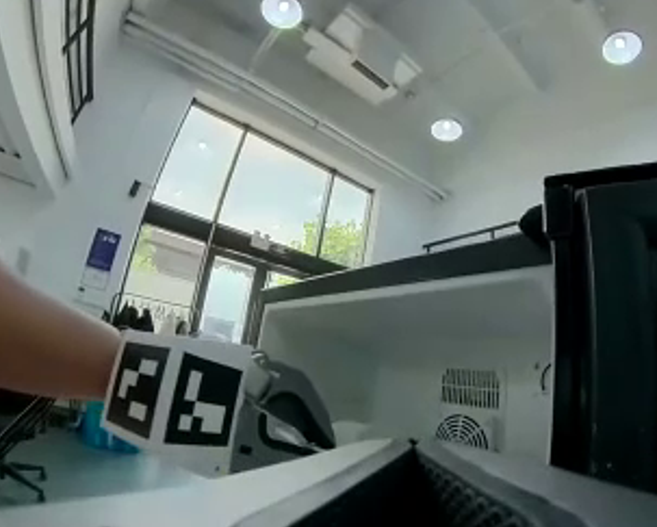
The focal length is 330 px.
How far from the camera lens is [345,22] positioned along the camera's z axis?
370.8cm

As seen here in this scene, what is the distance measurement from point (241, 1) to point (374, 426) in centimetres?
529.2

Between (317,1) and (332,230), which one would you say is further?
(332,230)

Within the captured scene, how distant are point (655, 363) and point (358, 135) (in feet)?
17.890

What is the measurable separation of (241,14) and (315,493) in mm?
5488

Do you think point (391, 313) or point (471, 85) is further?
point (471, 85)

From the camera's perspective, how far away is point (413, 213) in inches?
225.71

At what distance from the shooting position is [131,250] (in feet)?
12.319

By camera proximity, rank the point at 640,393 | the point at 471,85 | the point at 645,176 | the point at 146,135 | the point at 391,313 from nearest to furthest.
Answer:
the point at 640,393 < the point at 645,176 < the point at 391,313 < the point at 146,135 < the point at 471,85

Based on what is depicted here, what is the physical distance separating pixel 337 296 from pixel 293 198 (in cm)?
480.0

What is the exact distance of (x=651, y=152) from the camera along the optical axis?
9.101 ft

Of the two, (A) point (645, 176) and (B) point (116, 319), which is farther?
(B) point (116, 319)

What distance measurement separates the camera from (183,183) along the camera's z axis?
4235 mm

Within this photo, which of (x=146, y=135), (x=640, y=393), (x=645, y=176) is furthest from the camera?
(x=146, y=135)

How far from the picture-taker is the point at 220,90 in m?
4.466

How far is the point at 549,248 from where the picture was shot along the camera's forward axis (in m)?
0.145

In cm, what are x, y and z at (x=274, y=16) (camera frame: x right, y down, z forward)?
(-77.5, -288.3, 349.0)

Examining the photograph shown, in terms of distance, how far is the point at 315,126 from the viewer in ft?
15.942

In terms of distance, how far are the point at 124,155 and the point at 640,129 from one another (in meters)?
6.573

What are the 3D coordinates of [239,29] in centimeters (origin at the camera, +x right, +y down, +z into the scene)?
(-143.1, -333.8, 433.7)

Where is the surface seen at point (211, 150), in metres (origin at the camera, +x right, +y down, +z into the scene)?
(-1.623, -1.514, 4.462)

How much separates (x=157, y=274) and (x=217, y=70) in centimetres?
273.4

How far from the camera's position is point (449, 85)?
4593 mm
